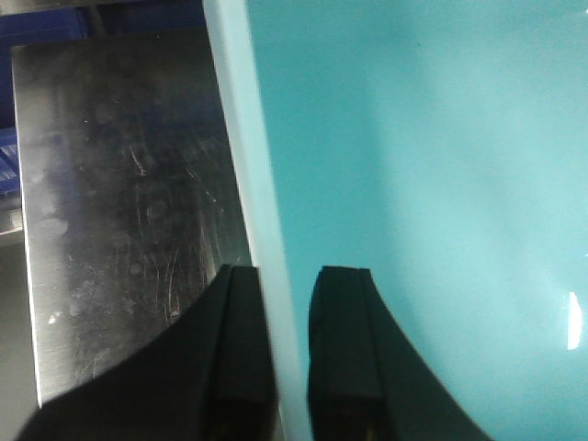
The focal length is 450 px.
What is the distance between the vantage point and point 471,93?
201 mm

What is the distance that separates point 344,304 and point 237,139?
4.1 centimetres

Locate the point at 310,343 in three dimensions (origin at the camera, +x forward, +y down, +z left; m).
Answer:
(0.088, 0.028, -0.005)

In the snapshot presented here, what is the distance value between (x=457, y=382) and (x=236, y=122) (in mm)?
163

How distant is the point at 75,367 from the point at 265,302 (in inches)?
4.85

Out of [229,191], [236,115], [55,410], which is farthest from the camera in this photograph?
[229,191]

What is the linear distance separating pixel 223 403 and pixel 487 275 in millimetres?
157

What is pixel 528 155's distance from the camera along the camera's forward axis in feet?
0.663

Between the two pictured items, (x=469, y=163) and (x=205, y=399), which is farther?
(x=469, y=163)

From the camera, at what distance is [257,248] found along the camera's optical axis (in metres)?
0.096

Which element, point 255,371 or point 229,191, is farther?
point 229,191

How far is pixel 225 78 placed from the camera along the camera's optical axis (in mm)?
94

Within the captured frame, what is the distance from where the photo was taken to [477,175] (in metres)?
0.198

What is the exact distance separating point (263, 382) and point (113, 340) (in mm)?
123

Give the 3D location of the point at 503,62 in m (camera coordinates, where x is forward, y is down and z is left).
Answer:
(0.205, -0.062, -0.100)

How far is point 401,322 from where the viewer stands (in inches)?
7.97

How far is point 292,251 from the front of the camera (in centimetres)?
20.6

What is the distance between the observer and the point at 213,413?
0.223ft

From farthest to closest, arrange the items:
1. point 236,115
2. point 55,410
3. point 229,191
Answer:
point 229,191
point 236,115
point 55,410

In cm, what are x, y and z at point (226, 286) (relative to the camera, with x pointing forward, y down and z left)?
(9.8, 1.9, 1.2)

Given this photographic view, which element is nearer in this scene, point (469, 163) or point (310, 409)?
point (310, 409)

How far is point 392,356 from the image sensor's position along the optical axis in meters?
0.079
